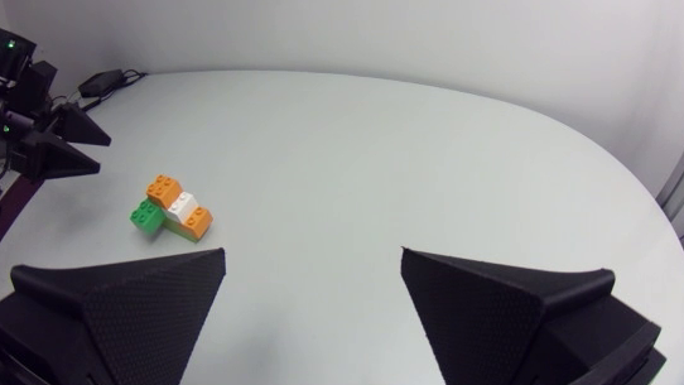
From the lens, the spot at pixel [85, 222] is about 332 mm away.
The spot at pixel [476, 94] has a depth from the camera of 565 mm.
Of the spot at pixel [129, 15] and the spot at pixel [220, 152], the camera is farther from the spot at pixel [129, 15].
The depth gap between the spot at pixel [312, 292] and the farther spot at pixel [230, 177] is 120 mm.
Seen from the camera, the spot at pixel [478, 287] lies at a depth of 66 mm.
